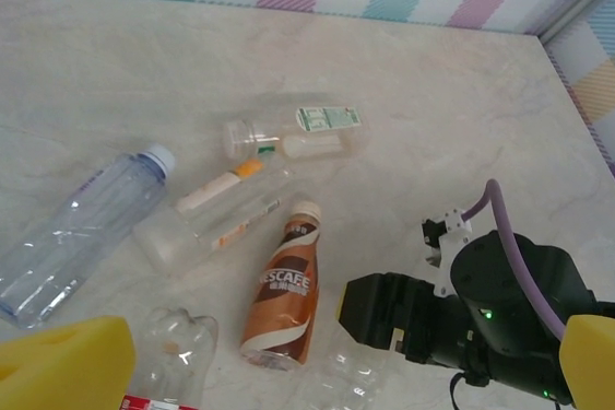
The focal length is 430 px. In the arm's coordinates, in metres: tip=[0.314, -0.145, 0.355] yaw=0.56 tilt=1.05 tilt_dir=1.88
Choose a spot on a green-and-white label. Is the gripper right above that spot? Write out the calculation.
Green-and-white label: pixel (314, 119)
Where the gripper would land: (193, 407)
Error right in the picture ≈ 0.077 m
Error up in the picture ≈ 0.280 m
Picture right, in the arm's axes = (cos(yaw), sin(yaw)) = (cos(0.56), sin(0.56)) = (0.847, 0.531)
Picture up, in the arm's axes = (-sin(yaw), cos(yaw)) = (-0.531, 0.847)
Move = error right × picture right + error up × picture up = 0.077 × (0.847, 0.531) + 0.280 × (-0.531, 0.847) = (-0.083, 0.278) m
New position = tip + move = (0.314, -0.145) + (-0.083, 0.278) = (0.231, 0.133) m
Length of the move = √((-0.083)² + 0.278²) = 0.290 m
Lined up (within 0.02 m)? 0.290 ≥ 0.02, so no
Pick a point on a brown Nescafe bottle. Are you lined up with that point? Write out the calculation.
Brown Nescafe bottle: pixel (282, 312)
Where the gripper would land: (193, 407)
Error right in the picture ≈ 0.060 m
Error up in the picture ≈ 0.073 m
Picture right, in the arm's axes = (cos(yaw), sin(yaw)) = (cos(0.56), sin(0.56)) = (0.847, 0.531)
Picture up, in the arm's axes = (-sin(yaw), cos(yaw)) = (-0.531, 0.847)
Move = error right × picture right + error up × picture up = 0.060 × (0.847, 0.531) + 0.073 × (-0.531, 0.847) = (0.012, 0.094) m
New position = tip + move = (0.314, -0.145) + (0.012, 0.094) = (0.326, -0.051) m
Length of the move = √(0.012² + 0.094²) = 0.095 m
Lined up (within 0.02 m)? 0.095 ≥ 0.02, so no
